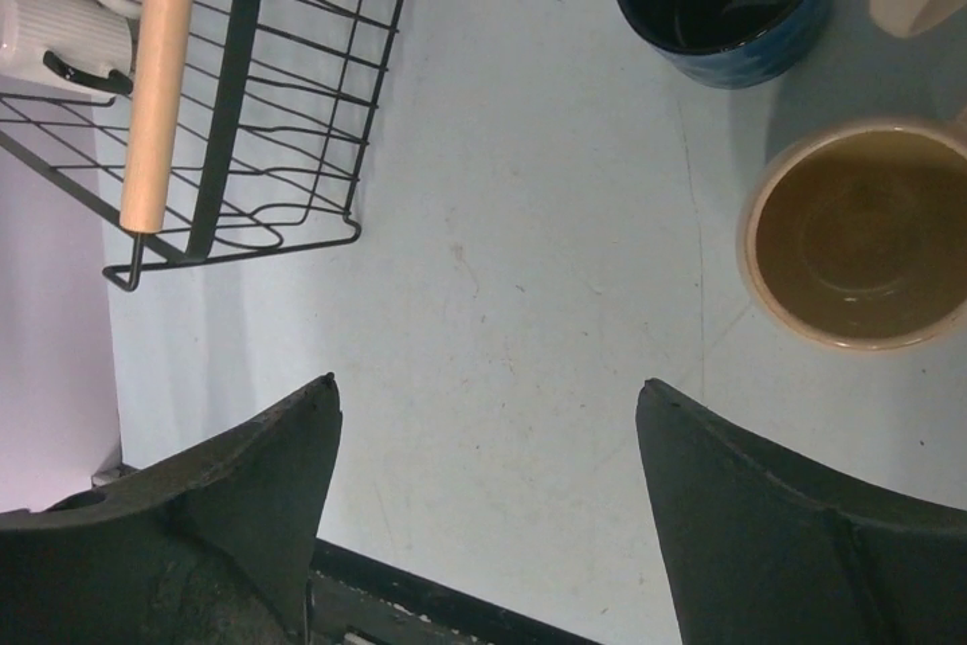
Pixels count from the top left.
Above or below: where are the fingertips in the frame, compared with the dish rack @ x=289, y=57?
Below.
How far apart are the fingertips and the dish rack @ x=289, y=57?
0.44 metres.
